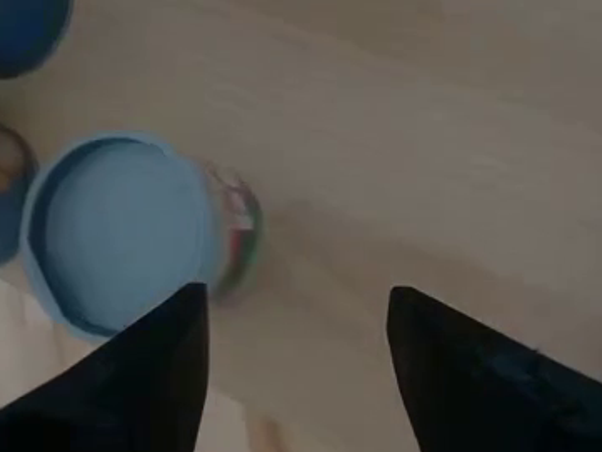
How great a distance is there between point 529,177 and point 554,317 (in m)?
0.047

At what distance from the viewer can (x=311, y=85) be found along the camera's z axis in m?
0.203

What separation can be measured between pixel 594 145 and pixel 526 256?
1.65 inches

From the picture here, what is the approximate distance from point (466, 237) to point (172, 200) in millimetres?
101

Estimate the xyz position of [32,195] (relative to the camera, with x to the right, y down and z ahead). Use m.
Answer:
(-0.082, -0.009, 0.159)

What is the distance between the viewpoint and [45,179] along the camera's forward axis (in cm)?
15.8

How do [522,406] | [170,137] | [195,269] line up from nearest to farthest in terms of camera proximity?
1. [522,406]
2. [195,269]
3. [170,137]

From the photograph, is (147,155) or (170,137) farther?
(170,137)

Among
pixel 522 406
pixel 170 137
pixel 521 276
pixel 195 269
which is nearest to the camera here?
pixel 522 406

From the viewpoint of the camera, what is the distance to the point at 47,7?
212 millimetres

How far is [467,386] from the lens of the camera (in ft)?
0.255

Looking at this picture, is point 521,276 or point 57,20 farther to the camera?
point 57,20

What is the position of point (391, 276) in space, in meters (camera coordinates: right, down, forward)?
(0.032, 0.018, 0.196)

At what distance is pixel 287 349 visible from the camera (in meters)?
0.203

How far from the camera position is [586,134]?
0.604 ft

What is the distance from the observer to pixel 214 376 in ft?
0.684

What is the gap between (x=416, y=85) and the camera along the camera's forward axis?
19.5 cm

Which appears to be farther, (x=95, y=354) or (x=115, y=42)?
(x=115, y=42)

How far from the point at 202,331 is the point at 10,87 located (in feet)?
0.644

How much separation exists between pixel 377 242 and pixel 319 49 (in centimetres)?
7.5

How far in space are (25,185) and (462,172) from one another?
17.0cm

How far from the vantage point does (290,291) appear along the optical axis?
0.203m

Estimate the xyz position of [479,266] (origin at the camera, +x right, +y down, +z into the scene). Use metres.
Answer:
(0.061, 0.014, 0.190)
